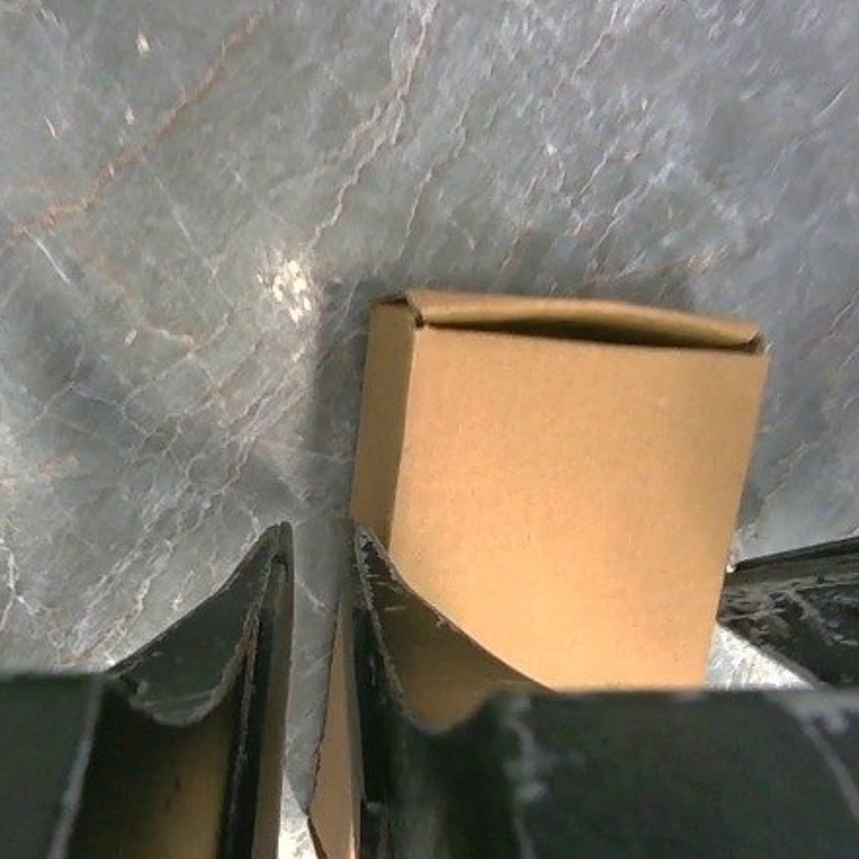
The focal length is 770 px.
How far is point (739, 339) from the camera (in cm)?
16.1
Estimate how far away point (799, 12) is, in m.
0.180
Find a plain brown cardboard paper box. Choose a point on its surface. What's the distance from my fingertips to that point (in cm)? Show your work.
Where the fingertips would meet: pixel (313, 542), depth ≈ 14.9 cm
Plain brown cardboard paper box: pixel (554, 448), depth ≈ 15.1 cm
Forward = object depth - fingertip depth = 15.1 - 14.9 = 0.2 cm
Right of the fingertips ≈ 4.7 cm
Down from the fingertips ≈ -1.8 cm
Distance = √(forward² + right² + down²) = √(0.2² + 4.7² + (-1.8)²) = 5.0 cm
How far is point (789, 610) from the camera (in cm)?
18.9
